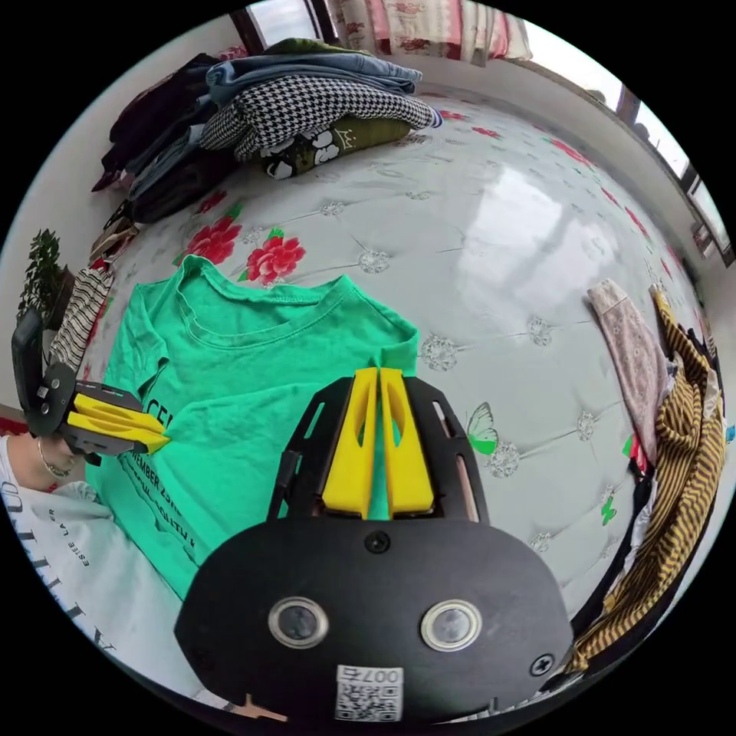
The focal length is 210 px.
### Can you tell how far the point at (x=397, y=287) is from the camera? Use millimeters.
201 mm

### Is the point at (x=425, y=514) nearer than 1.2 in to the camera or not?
nope

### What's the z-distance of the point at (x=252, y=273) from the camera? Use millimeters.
224 mm

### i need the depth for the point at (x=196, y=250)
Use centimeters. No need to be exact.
25 cm

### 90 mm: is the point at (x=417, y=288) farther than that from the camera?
yep

